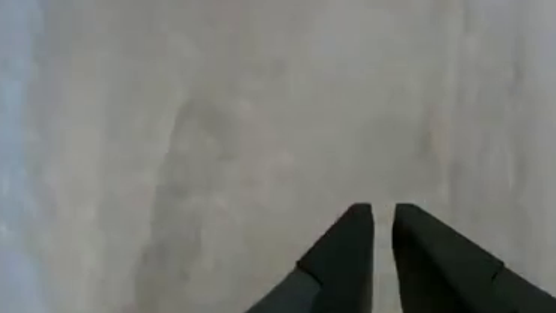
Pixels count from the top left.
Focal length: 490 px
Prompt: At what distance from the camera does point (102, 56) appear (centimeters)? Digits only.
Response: 16

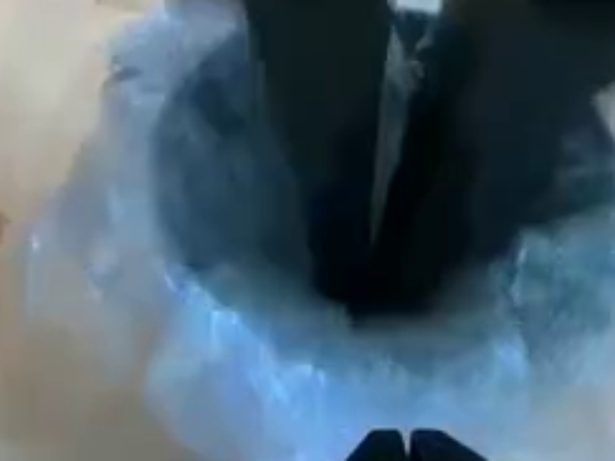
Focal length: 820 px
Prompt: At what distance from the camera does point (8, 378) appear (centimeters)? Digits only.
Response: 22

